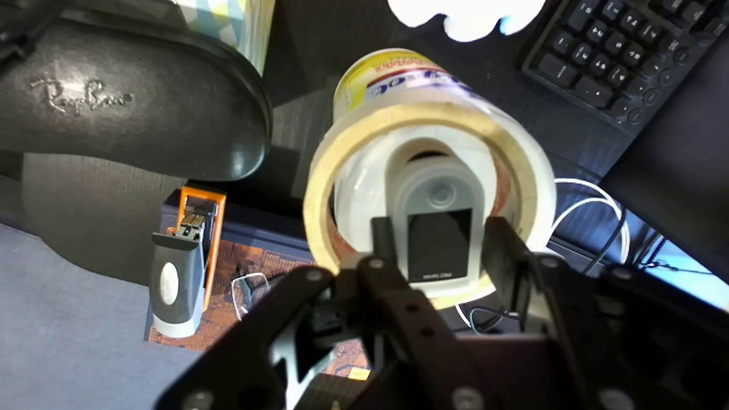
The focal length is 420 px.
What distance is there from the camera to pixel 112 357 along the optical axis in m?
0.875

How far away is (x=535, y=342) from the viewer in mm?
97

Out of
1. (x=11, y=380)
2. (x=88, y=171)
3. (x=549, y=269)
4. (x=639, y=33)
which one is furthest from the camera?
(x=11, y=380)

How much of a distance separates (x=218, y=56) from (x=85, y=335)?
2.872ft

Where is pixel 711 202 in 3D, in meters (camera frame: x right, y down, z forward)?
(0.216, -0.002, 0.262)

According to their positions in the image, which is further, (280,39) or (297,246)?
(297,246)

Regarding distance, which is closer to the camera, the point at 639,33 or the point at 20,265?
the point at 639,33

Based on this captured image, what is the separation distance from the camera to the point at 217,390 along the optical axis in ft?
0.263

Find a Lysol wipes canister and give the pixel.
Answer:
(373, 85)

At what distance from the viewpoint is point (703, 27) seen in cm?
34.1

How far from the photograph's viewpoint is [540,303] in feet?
0.345

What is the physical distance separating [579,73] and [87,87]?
357 millimetres

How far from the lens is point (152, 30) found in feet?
0.666

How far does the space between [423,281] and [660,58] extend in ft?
1.072

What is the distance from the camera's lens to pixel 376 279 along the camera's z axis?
0.395 feet

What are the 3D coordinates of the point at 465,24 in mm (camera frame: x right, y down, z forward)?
(79, -145, 333)

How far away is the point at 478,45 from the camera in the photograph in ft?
1.201

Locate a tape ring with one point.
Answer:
[322, 188]

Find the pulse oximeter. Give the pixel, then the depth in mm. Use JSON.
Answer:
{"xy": [435, 228], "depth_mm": 161}

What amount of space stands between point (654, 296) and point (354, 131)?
4.20 inches
